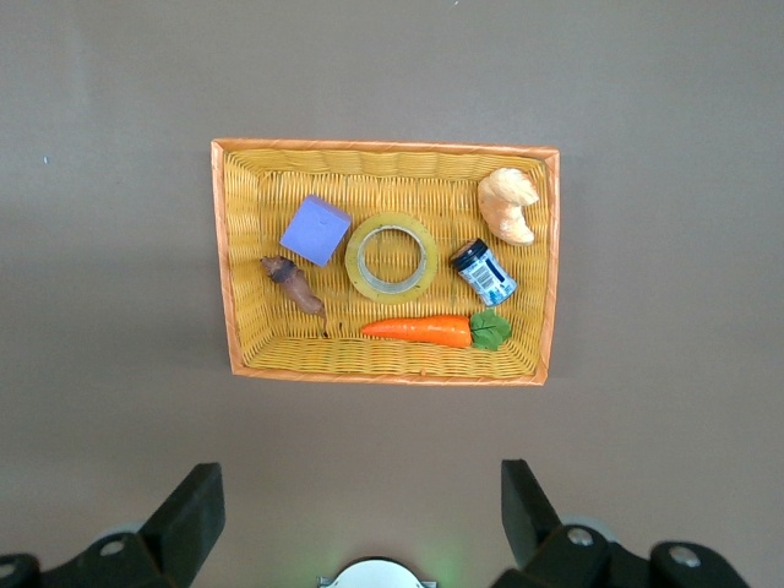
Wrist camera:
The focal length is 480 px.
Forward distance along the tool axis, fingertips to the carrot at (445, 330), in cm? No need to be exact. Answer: About 44 centimeters.
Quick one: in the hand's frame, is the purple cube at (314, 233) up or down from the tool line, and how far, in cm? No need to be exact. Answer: Up 9 centimeters.
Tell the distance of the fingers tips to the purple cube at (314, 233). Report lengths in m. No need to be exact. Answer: About 0.42 meters.
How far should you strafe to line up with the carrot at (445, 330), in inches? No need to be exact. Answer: Right 3 inches.
